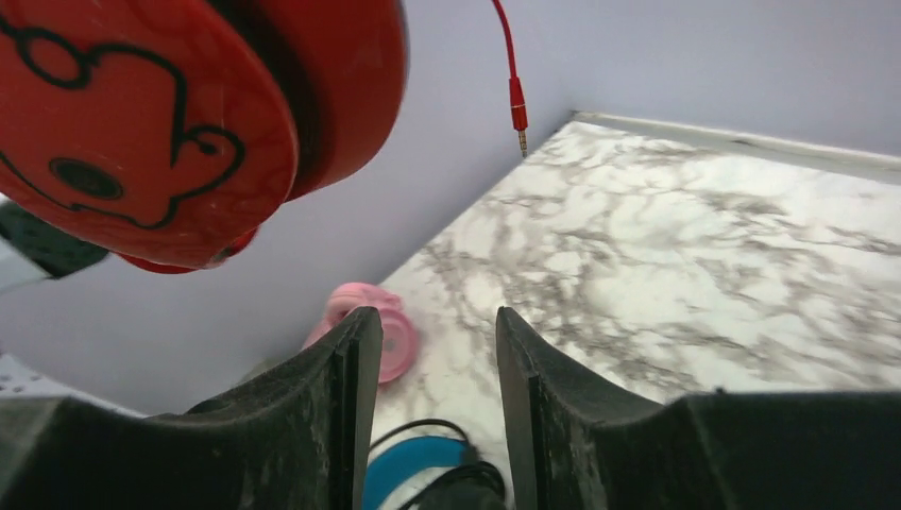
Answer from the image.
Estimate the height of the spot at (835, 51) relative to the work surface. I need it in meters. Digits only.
0.116
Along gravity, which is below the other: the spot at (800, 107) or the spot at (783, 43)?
spot at (800, 107)
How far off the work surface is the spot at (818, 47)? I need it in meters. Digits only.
0.121
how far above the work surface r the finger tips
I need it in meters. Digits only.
0.324
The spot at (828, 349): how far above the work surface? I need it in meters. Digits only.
0.000
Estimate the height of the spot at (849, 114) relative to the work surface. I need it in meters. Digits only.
0.043
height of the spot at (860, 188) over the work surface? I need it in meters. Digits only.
0.000
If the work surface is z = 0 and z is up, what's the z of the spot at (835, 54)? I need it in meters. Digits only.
0.113
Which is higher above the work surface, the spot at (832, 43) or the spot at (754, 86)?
spot at (832, 43)
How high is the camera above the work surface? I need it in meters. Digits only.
0.417
